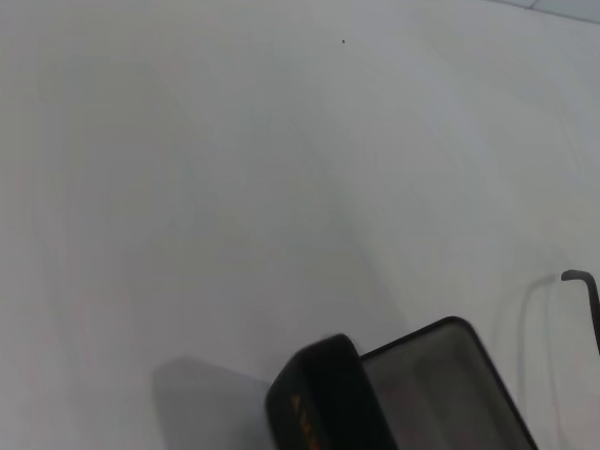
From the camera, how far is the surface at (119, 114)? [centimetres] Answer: The depth of the surface at (119, 114) is 28.6 cm.
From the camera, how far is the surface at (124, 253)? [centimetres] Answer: Seen from the camera, the surface at (124, 253) lies at a depth of 25.0 cm.
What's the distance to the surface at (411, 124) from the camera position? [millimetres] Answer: The distance from the camera to the surface at (411, 124) is 402 mm.
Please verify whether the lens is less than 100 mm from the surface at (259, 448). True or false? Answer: False
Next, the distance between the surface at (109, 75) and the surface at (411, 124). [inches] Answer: Taking depth into account, the surface at (109, 75) and the surface at (411, 124) are 7.5 in apart.
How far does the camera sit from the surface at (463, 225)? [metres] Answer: The depth of the surface at (463, 225) is 0.373 m.
